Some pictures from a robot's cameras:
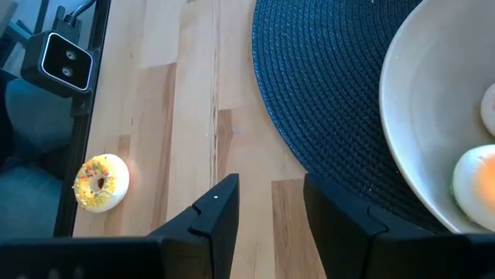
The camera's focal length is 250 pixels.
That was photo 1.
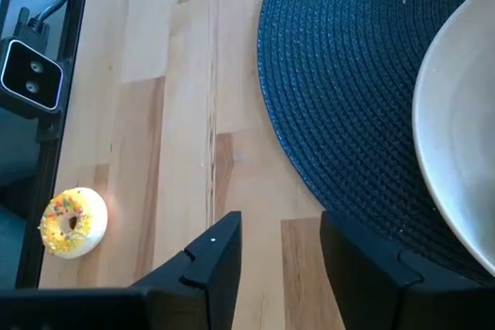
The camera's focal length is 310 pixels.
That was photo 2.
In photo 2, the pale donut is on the left.
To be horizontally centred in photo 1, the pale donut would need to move right.
